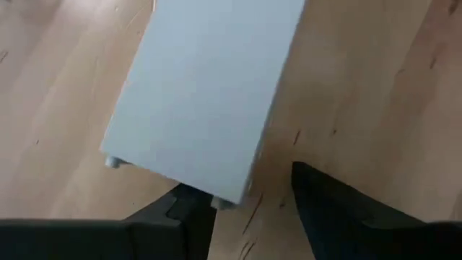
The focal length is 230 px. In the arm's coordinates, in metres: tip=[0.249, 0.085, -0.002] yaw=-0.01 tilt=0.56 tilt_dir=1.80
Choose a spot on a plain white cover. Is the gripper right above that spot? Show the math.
Plain white cover: at (185, 128)
Where the gripper would land: (254, 172)
Offset right in the image ≈ -0.018 m
Offset up in the image ≈ 0.013 m
Image right, in the arm's axes = (cos(yaw), sin(yaw)) = (cos(-0.01), sin(-0.01)) = (1.000, -0.010)
Image up, in the arm's axes = (-sin(yaw), cos(yaw)) = (0.010, 1.000)
Move = offset right × image right + offset up × image up = -0.018 × (1.000, -0.010) + 0.013 × (0.010, 1.000) = (-0.018, 0.013) m
New position = tip + move = (0.249, 0.085) + (-0.018, 0.013) = (0.231, 0.098) m
Distance to move = √((-0.018)² + 0.013²) = 0.022 m
Lined up (within 0.02 m)? 0.022 ≥ 0.02, so no
